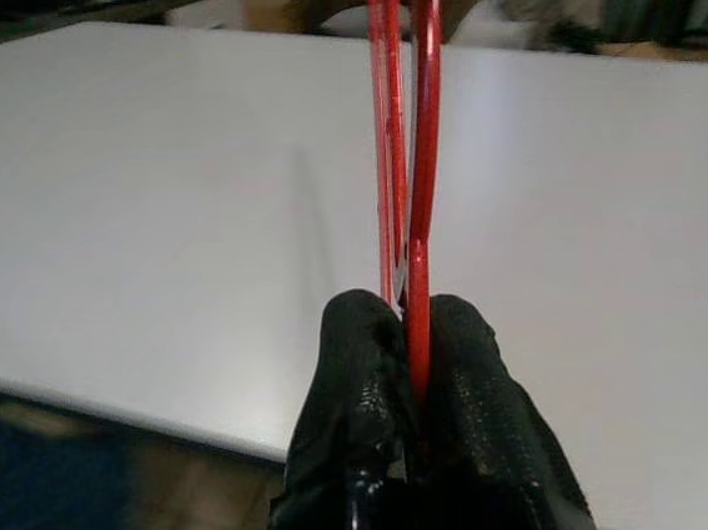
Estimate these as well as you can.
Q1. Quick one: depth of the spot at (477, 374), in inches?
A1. ~2.6 in.

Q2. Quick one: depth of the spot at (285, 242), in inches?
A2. ~11.3 in.

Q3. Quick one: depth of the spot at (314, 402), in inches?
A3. ~2.5 in.

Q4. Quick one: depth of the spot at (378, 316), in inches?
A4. ~3.2 in.

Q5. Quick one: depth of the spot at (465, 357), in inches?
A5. ~2.7 in.

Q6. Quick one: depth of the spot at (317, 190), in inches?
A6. ~13.3 in.

